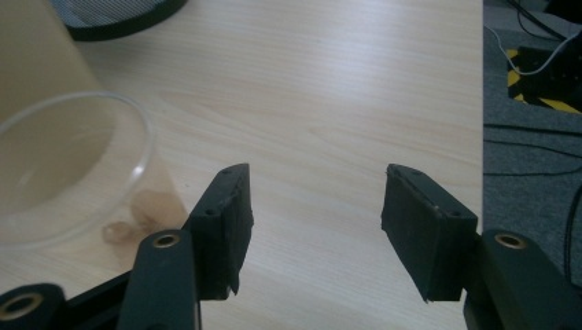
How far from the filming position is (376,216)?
19.8 cm

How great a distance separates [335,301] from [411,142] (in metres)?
0.132

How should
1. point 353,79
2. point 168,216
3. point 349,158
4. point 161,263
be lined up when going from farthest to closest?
1. point 353,79
2. point 349,158
3. point 168,216
4. point 161,263

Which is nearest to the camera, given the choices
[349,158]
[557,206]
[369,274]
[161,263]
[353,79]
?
[161,263]

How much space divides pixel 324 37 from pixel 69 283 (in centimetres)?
29.7

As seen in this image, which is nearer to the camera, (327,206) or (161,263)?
(161,263)

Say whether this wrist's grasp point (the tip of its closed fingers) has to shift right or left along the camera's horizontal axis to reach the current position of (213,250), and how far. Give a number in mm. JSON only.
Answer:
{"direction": "left", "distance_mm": 28}

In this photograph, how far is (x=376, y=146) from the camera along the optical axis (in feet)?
0.754

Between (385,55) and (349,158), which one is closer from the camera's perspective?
(349,158)

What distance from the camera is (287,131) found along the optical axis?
0.242m

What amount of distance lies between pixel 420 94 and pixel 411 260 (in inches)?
8.34

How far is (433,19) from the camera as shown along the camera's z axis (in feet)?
1.055

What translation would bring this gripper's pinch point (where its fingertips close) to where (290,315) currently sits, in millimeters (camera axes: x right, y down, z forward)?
(-9, 78, 55)

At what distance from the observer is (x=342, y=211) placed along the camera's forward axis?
0.201 metres

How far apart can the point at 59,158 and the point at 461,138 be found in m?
0.296

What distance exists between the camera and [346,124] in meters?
0.243

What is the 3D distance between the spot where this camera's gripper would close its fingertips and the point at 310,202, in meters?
0.095

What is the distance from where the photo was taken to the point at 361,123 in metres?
0.243

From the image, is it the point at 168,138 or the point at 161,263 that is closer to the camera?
the point at 161,263

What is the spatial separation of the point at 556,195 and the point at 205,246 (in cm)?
128.6

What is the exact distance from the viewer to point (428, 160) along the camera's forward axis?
0.221 metres

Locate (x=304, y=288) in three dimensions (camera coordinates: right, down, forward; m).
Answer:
(0.008, 0.072, 0.175)

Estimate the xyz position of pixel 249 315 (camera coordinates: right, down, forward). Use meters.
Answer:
(-0.023, 0.085, 0.168)

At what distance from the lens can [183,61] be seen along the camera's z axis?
0.984 ft

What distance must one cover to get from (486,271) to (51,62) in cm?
24.4

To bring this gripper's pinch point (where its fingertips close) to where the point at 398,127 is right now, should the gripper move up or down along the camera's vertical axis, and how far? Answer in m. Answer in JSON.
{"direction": "up", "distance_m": 0.037}

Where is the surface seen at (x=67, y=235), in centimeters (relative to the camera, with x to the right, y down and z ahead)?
(-14.7, 4.7, 19.6)
